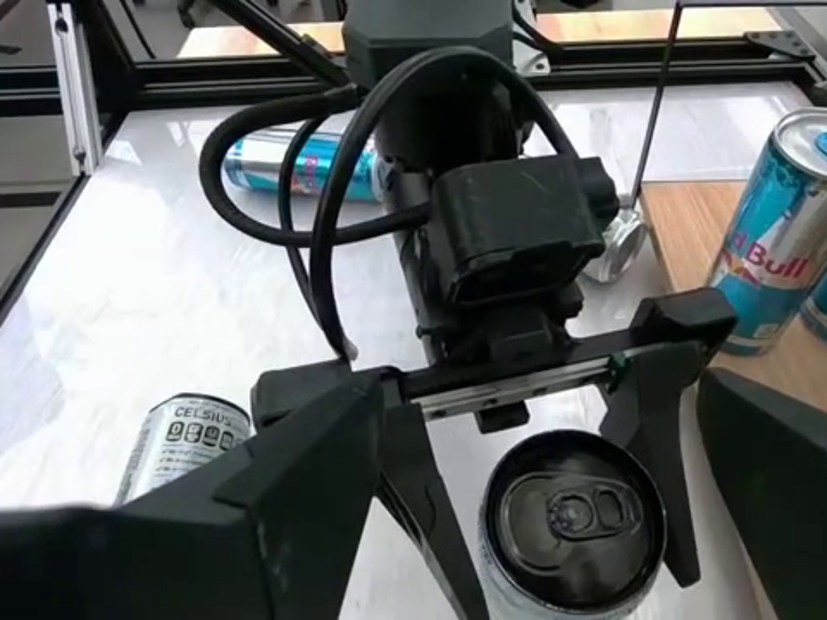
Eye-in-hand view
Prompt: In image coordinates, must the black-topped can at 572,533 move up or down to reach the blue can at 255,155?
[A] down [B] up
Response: B

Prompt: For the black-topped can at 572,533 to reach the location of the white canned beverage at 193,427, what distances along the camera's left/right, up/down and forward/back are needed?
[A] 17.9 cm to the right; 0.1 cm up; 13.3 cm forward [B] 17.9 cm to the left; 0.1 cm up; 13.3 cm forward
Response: B

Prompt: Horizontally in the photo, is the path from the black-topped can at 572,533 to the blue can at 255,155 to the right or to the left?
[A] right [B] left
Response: B

